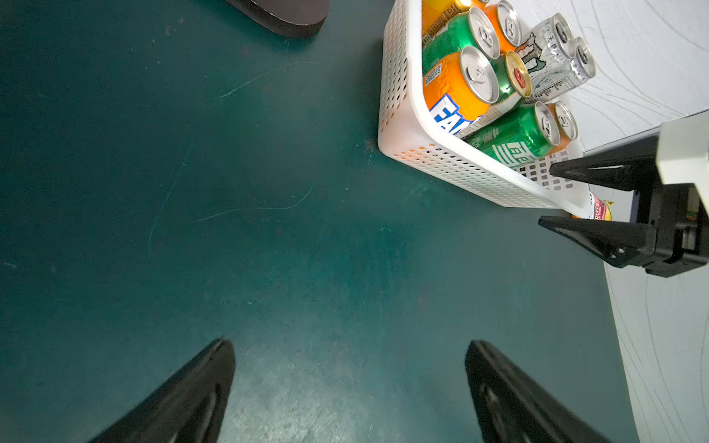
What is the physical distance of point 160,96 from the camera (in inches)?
7.75

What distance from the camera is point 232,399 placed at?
18.2cm

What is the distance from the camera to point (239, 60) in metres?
0.237

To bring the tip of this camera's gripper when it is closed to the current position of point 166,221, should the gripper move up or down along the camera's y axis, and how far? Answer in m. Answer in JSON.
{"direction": "up", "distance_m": 0.046}

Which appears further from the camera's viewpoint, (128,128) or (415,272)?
(415,272)

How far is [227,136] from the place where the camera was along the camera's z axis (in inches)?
8.56

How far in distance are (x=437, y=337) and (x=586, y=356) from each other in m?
0.416

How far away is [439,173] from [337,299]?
196mm

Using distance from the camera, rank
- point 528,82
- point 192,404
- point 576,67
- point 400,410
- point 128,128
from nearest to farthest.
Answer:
1. point 192,404
2. point 128,128
3. point 400,410
4. point 528,82
5. point 576,67

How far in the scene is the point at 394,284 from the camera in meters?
0.277

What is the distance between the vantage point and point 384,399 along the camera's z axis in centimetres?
24.4

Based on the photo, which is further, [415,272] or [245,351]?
[415,272]

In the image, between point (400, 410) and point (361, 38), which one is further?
point (361, 38)

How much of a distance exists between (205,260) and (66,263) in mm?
75

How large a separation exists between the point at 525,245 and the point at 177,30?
1.795 ft

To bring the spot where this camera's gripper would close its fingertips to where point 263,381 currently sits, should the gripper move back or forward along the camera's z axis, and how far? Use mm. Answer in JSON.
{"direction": "forward", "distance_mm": 99}

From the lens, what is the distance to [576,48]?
30.4 centimetres

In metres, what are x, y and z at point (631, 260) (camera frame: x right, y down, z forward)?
(0.223, 0.034, 0.197)

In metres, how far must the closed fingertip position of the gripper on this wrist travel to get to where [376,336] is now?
0.172

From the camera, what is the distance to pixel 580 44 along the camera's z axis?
12.70 inches

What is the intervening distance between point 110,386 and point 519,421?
21.6 centimetres

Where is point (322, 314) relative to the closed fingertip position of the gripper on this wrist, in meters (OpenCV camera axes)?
(-0.026, 0.036, 0.133)

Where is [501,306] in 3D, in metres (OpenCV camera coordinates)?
(0.223, 0.128, 0.368)

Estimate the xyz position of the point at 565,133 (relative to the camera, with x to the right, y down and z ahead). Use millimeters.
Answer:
(265, -94, 305)

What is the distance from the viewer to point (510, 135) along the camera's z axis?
0.949 feet

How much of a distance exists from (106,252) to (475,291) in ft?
1.276

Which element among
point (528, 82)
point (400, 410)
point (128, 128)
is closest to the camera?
point (128, 128)
